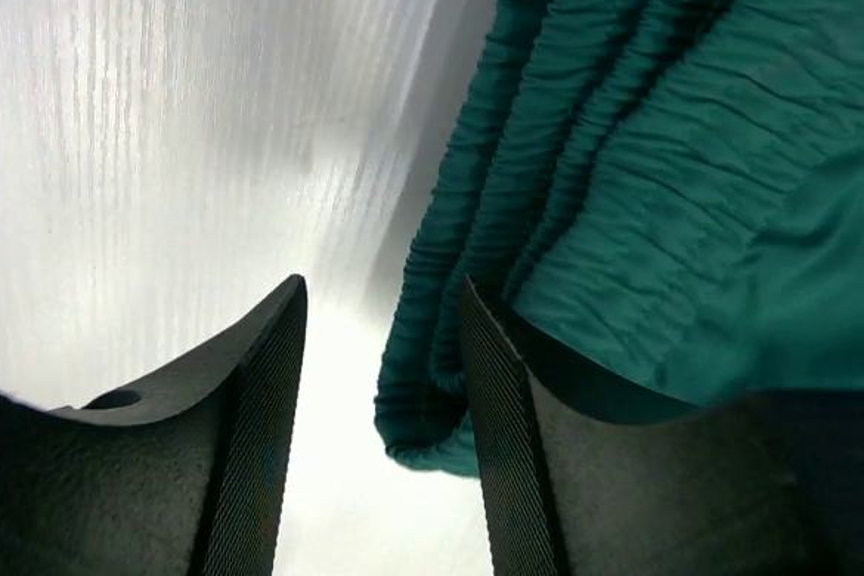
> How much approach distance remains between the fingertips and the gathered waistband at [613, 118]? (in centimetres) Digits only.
3.6
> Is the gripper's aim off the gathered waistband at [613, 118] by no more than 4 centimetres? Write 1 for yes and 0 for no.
0
